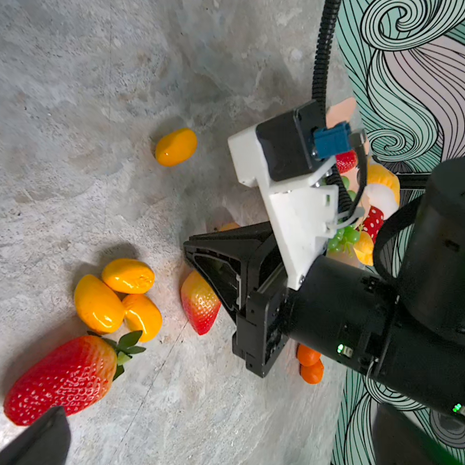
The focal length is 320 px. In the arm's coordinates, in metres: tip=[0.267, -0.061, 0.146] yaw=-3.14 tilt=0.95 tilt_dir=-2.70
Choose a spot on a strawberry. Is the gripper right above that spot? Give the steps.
Strawberry: at (69, 380)
Where the gripper would land: (20, 316)
Error right in the image ≈ 0.013 m
Error up in the image ≈ -0.032 m
Image right, in the arm's axes = (cos(yaw), sin(yaw)) = (cos(-3.14), sin(-3.14)) = (-1.000, -0.002)
Image up, in the arm's axes = (-sin(yaw), cos(yaw)) = (0.002, -1.000)
Move = error right × image right + error up × image up = 0.013 × (-1.000, -0.002) + (-0.032) × (0.002, -1.000) = (-0.013, 0.032) m
Target = tip + move = (0.267, -0.061) + (-0.013, 0.032) = (0.254, -0.029) m
Distance to move = √((-0.013)² + 0.032²) = 0.035 m
Lined up (within 0.02 m)? 0.035 ≥ 0.02, so no
